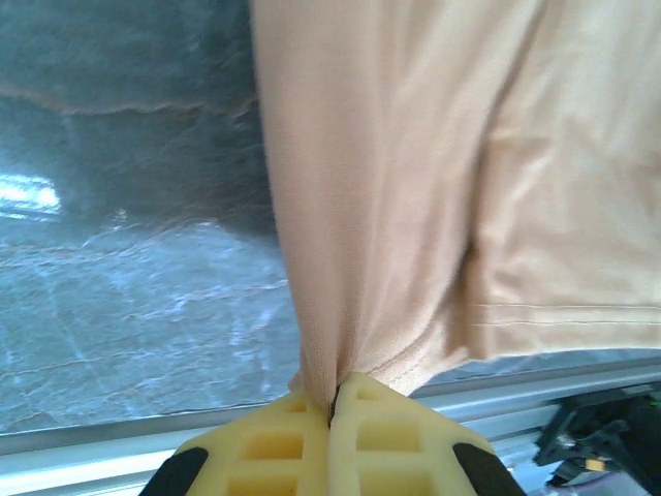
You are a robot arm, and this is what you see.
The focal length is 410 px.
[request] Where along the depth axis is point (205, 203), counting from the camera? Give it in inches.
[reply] 4.8 inches
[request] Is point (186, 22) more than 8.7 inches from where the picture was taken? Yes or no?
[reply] No
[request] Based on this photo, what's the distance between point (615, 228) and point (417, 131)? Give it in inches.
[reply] 6.0 inches
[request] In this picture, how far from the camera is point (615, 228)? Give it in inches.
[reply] 8.7 inches
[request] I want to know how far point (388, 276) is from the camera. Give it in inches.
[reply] 6.3 inches
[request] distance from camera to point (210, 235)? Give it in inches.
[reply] 5.1 inches
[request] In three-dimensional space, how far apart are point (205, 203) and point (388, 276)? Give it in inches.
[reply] 3.0 inches
